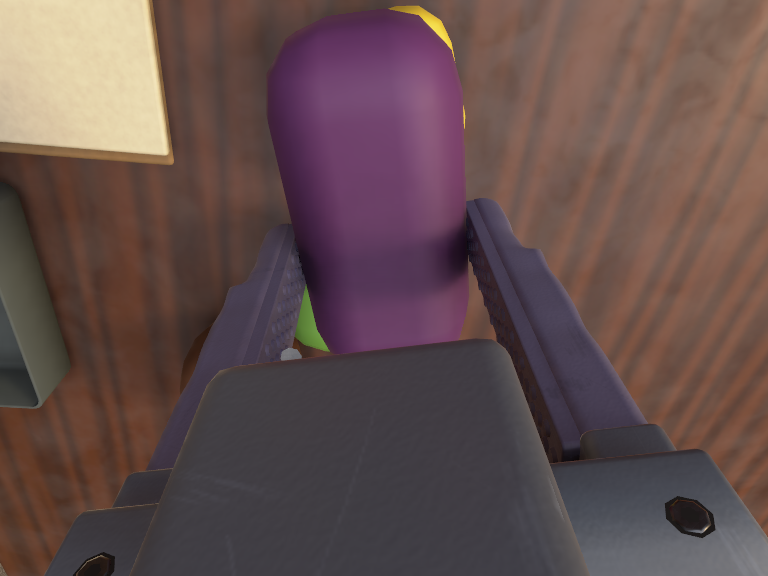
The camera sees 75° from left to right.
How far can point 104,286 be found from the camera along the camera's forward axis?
411mm

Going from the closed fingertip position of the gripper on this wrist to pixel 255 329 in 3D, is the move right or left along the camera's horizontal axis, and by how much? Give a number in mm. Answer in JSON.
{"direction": "left", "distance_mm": 29}

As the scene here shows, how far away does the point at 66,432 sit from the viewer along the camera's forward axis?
0.499 m

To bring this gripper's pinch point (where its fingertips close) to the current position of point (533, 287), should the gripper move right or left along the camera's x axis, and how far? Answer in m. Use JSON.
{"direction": "right", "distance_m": 0.034}

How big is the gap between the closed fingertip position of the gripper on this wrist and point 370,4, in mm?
211

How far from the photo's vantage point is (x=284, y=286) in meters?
0.133

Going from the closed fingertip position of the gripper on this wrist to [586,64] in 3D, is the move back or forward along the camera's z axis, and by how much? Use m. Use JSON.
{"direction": "forward", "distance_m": 0.160}

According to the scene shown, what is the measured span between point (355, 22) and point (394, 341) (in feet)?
0.294

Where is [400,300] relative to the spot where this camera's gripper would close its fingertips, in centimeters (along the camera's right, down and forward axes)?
(0.5, 2.2, -1.9)

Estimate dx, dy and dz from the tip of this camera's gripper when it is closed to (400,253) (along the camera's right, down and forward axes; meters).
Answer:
(0.005, 0.008, -0.028)

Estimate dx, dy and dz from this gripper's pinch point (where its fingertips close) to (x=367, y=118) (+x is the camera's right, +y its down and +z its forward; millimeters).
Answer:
(-4, -23, -47)

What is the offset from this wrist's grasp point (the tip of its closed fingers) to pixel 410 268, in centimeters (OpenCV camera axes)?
(0.8, 1.2, -2.5)

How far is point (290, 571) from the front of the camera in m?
0.033

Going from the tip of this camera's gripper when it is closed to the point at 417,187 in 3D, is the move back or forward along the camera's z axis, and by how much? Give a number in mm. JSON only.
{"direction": "back", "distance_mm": 37}

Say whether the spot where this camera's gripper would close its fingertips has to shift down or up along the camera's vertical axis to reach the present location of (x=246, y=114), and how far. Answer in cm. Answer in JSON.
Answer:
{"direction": "up", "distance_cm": 10.0}

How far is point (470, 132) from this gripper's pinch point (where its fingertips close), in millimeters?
212

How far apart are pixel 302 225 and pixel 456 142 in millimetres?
48

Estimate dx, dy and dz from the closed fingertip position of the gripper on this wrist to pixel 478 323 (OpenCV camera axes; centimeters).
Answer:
(8.2, 4.9, 26.8)

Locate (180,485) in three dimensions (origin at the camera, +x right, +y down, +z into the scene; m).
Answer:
(-0.016, 0.016, 0.040)

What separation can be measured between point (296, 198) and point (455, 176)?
0.145ft
